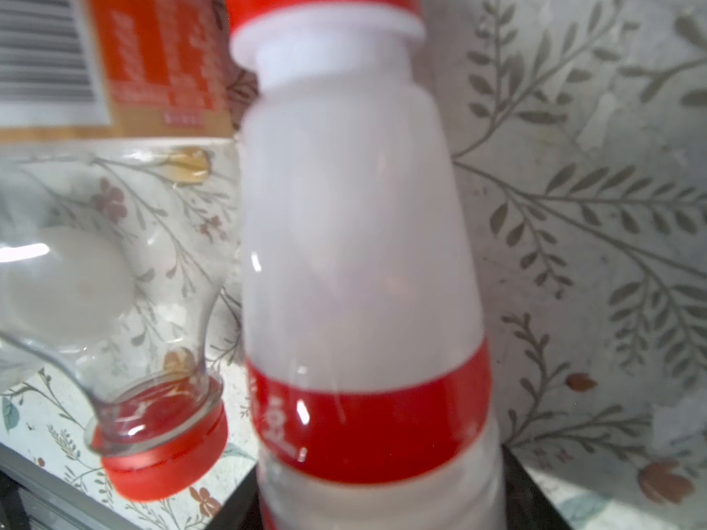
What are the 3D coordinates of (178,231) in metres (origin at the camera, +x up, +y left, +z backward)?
(0.011, 0.059, -0.125)

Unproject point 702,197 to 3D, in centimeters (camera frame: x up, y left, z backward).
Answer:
(1.3, -6.9, -6.2)

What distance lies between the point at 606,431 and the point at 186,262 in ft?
0.449

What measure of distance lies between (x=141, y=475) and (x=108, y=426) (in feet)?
0.046

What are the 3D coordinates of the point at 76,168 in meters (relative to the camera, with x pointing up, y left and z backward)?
(0.033, 0.099, -0.137)

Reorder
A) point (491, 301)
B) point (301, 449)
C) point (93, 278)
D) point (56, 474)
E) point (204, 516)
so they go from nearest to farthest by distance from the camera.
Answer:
point (301, 449), point (491, 301), point (93, 278), point (204, 516), point (56, 474)

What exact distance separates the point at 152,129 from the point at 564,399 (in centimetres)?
10.8

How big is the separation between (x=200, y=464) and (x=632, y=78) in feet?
0.427

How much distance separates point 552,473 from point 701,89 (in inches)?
3.66

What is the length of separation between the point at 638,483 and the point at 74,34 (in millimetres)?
147

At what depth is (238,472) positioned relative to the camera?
0.506ft

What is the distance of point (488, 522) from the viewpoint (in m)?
0.066

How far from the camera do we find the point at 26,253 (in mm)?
119

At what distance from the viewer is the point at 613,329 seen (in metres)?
0.075

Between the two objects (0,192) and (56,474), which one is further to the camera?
(56,474)

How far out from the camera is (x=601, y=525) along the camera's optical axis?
0.296ft

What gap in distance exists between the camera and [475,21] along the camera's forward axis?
0.071 meters

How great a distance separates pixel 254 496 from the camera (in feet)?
0.246

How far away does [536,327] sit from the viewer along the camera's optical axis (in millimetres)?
83

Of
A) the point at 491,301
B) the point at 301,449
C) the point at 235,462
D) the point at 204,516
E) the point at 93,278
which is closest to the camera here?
the point at 301,449

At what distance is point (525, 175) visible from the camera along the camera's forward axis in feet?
0.244

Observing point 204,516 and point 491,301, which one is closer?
point 491,301

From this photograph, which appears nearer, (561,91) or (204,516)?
(561,91)
